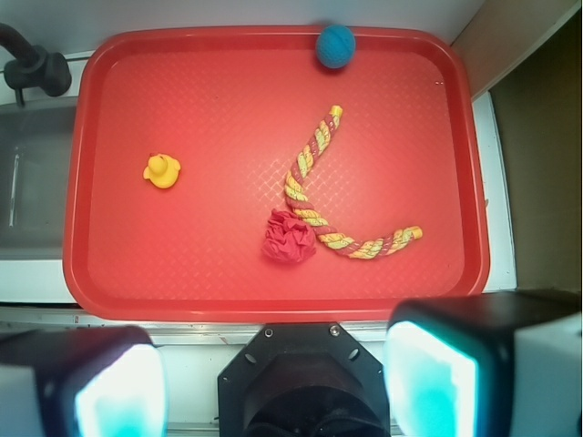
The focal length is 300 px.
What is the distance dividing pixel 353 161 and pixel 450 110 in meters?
0.132

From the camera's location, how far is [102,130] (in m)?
0.332

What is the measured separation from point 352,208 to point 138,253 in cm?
23.4

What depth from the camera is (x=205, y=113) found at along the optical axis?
1.092ft

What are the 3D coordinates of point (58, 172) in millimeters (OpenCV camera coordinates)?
(-257, -59, 339)

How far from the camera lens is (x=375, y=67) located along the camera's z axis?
0.338 m

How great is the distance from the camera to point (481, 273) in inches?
11.86

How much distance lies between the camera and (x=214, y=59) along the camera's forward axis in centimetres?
34.1

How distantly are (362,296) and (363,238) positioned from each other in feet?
0.200

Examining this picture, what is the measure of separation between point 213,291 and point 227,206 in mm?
91

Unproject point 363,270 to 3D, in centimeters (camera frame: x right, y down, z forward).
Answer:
(9.1, 5.0, 31.5)

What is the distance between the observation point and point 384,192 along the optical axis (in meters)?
0.324

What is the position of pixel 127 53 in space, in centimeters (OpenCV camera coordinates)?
(-17.6, -20.1, 34.0)

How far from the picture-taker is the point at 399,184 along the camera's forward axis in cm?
32.5

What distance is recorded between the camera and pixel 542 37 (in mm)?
222

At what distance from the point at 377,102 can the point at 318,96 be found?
0.067m

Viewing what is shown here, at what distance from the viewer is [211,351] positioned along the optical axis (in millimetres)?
316

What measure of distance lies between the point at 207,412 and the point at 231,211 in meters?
0.215
